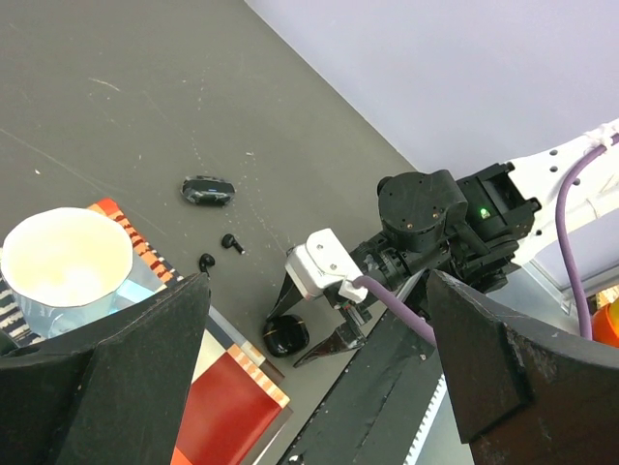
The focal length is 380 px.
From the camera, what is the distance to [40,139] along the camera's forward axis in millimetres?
434

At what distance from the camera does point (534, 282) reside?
2.555 feet

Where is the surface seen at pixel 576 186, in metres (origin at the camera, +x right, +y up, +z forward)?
(0.242, 0.043, 0.345)

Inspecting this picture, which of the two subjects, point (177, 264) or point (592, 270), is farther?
point (592, 270)

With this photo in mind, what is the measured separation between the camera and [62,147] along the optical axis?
441 millimetres

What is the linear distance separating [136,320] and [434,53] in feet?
2.554

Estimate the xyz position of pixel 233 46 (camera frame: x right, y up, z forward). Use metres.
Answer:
(-0.156, 0.359, 0.724)

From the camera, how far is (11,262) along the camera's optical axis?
0.844ft

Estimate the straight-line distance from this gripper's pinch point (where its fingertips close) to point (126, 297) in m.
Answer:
0.204

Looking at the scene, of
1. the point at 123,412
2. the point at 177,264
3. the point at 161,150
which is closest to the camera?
the point at 123,412

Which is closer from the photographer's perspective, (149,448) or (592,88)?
(149,448)

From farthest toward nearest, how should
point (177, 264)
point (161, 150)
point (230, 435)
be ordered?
point (161, 150), point (177, 264), point (230, 435)

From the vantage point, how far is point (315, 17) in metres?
0.826

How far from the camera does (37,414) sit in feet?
0.199

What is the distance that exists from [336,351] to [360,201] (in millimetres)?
342

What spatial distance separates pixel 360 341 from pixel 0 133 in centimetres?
44.9

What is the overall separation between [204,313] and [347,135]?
0.652 m

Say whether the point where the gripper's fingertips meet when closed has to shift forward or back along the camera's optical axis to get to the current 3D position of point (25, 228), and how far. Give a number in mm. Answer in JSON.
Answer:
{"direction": "forward", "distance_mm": 121}

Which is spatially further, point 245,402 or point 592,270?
point 592,270

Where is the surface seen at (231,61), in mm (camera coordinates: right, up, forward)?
(-153, 317, 695)

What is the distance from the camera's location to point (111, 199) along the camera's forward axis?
0.437 metres

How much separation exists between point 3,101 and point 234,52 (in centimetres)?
39.7

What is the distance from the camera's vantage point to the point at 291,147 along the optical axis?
64.1 centimetres

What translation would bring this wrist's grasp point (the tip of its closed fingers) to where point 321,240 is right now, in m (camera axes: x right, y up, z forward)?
(0.005, 0.013, 0.161)

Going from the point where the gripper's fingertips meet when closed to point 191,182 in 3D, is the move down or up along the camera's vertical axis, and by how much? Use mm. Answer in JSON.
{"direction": "up", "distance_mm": 82}

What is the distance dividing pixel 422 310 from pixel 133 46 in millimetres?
606

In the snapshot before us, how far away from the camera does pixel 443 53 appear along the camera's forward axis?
71.4 centimetres
